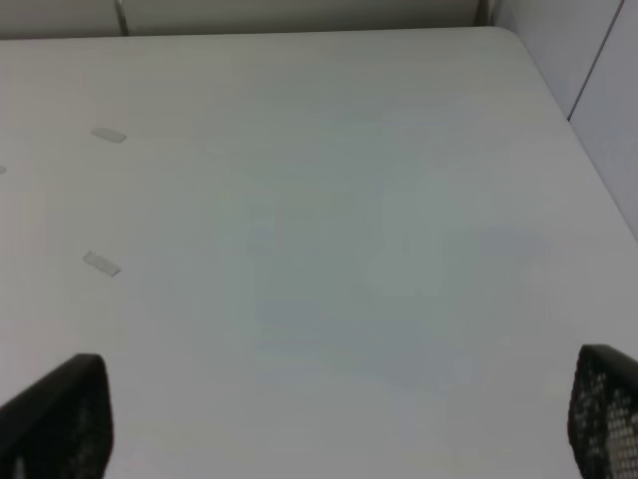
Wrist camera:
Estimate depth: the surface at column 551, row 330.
16.9in.

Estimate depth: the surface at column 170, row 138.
22.4in.

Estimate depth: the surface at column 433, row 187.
20.8in.

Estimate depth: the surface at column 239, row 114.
23.4in.

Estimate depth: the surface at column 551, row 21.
24.6in.

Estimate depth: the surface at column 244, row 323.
16.8in.

